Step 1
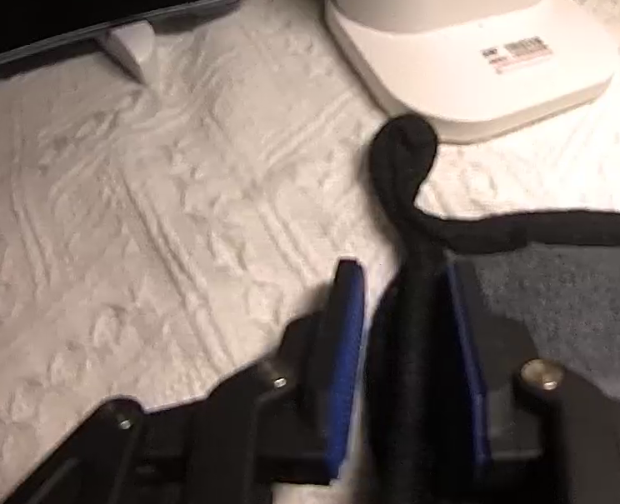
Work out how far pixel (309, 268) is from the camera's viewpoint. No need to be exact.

Roughly 14 centimetres

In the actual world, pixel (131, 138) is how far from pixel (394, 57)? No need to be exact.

Roughly 10 centimetres

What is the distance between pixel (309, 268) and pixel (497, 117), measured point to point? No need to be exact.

Roughly 8 centimetres

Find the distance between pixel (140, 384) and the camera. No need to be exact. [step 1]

Roughly 13 centimetres

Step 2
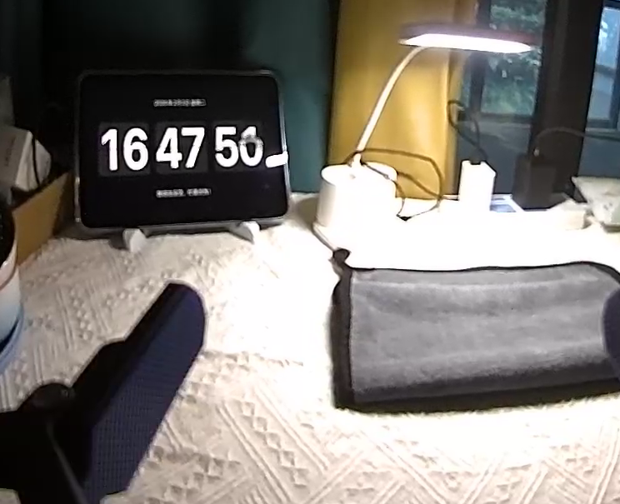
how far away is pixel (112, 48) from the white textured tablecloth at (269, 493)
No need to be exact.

Roughly 53 centimetres

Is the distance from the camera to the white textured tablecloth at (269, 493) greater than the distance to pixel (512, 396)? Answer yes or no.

No

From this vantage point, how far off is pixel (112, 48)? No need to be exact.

Roughly 58 centimetres

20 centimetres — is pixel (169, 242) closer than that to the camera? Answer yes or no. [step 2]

No

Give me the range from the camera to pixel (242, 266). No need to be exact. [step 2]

Roughly 53 centimetres

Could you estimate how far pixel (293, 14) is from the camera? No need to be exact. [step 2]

Roughly 56 centimetres

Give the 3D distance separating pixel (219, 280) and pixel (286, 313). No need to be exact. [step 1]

Roughly 2 centimetres

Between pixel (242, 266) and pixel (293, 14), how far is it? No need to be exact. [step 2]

Roughly 30 centimetres

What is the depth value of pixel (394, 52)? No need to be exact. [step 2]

Roughly 56 centimetres

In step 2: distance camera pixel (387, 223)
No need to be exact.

Roughly 61 centimetres

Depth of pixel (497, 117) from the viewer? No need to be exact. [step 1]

Roughly 15 centimetres

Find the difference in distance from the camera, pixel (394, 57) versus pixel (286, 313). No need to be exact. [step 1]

Roughly 3 centimetres

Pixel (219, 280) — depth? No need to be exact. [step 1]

Roughly 14 centimetres

